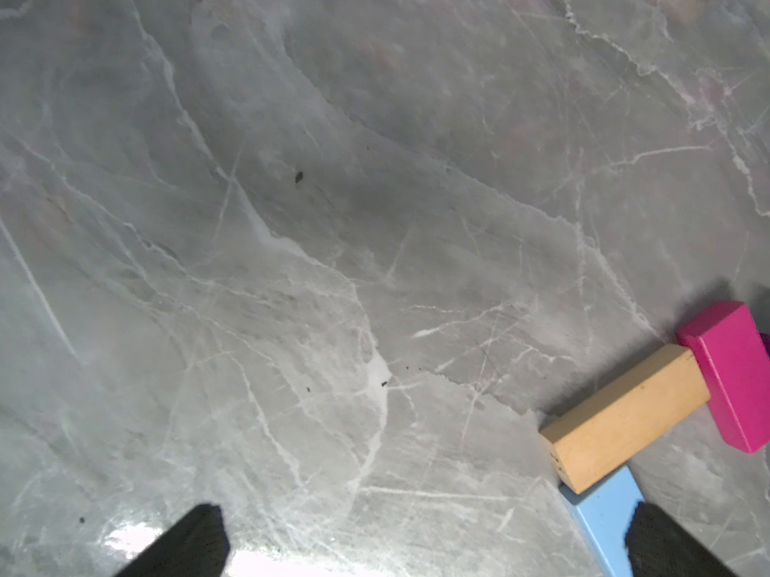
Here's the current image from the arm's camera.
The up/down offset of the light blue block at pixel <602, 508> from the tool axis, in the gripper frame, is 7.2 cm down.
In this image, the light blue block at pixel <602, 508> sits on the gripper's right.
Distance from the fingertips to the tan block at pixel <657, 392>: 13.1 cm.
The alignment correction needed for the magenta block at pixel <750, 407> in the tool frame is 14.3 cm right and 4.6 cm down.
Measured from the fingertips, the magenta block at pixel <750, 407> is 17.4 cm away.
